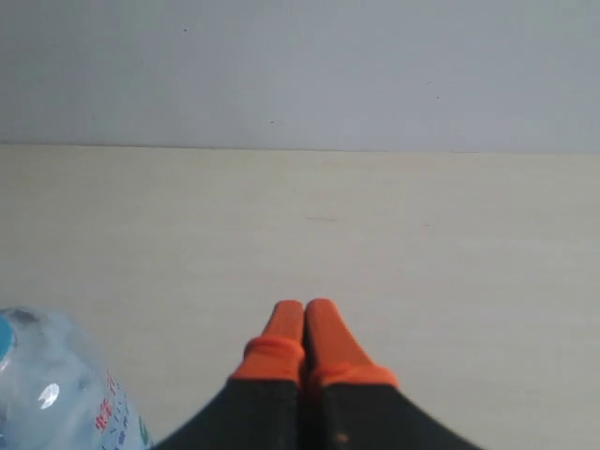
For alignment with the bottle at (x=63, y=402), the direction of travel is left.
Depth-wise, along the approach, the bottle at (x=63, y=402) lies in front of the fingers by 2.4 inches.
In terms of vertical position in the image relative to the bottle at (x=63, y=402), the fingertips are further up.
